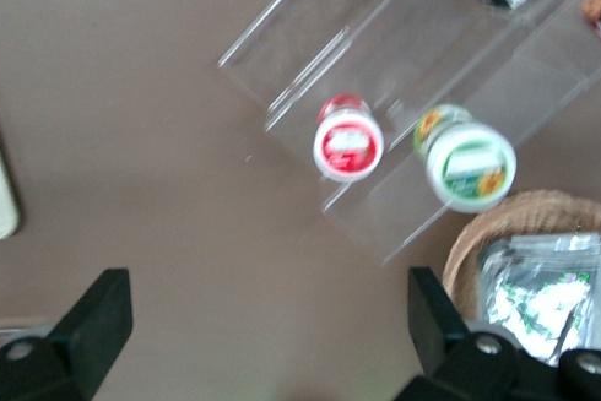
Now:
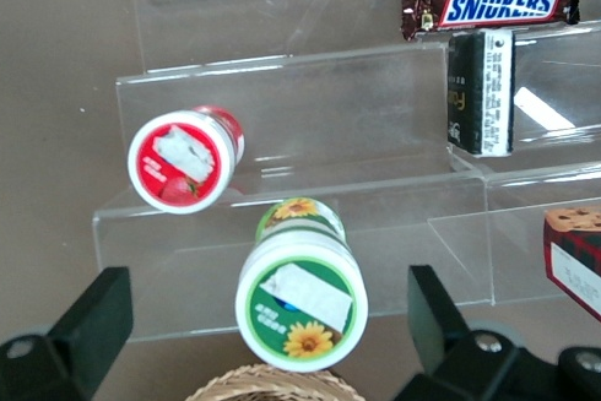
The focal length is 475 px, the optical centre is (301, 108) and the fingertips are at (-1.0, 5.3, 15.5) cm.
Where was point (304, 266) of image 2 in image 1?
[459, 149]
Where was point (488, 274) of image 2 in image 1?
[569, 69]
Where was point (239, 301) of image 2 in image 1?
[441, 188]
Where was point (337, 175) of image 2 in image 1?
[434, 82]
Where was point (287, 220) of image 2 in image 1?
[431, 131]
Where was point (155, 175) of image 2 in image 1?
[342, 161]
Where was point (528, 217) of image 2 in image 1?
[572, 15]
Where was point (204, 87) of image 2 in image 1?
[315, 91]
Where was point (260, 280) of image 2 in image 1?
[444, 172]
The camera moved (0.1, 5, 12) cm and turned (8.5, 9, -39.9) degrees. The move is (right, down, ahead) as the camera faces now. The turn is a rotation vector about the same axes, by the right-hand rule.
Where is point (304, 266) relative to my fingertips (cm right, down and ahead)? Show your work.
In image 1: (459, 149)
Lens distortion: small
Corrected for the turn = (459, 149) rotated by (-8.5, -9, 39.9) degrees = (303, 282)
Shift in y = 282 - 266 = 16 px
Pixels from centre = 282 - 108 = 174 px
Depth = (focal length × move down - pixels from centre × move ahead) / shift = (475 × 5 - 174 × 12) / 16 = (2375 - 2088) / 16 = 287 / 16 = 17.9 cm
Right of the camera = (x - centre x) × depth / focal length = (304 - 301) × 17.9 / 475 = 0.1 cm
Down from the camera = (y - centre y) × depth / focal length = (266 - 108) × 17.9 / 475 = 6.0 cm
From the fingertips = (right, down, depth) - fingertips = (0.1, 6.0, 17.9) - (-1.0, 5.3, 15.5) = (1.1, 0.7, 2.4) cm
Between the fingers? no
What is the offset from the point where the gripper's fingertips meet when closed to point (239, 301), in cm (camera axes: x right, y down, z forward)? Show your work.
In image 1: (441, 188)
Lens distortion: small
Corrected for the turn = (441, 188) rotated by (-8.5, -9, 39.9) degrees = (264, 304)
Shift in x = 264 - 239 = 25 px
Pixels from centre = 264 - 301 = -37 px
Depth = (focal length × move right - pixels from centre × move ahead) / shift = (475 × 0.1 - (-37) × 12) / 25 = (47.5 - (-444)) / 25 = 491.5 / 25 = 19.7 cm
Right of the camera = (x - centre x) × depth / focal length = (239 - 301) × 19.7 / 475 = -2.6 cm
Down from the camera = (y - centre y) × depth / focal length = (301 - 108) × 19.7 / 475 = 8.0 cm
From the fingertips = (right, down, depth) - fingertips = (-2.6, 8.0, 19.7) - (-1.0, 5.3, 15.5) = (-1.6, 2.7, 4.2) cm
Between the fingers? no
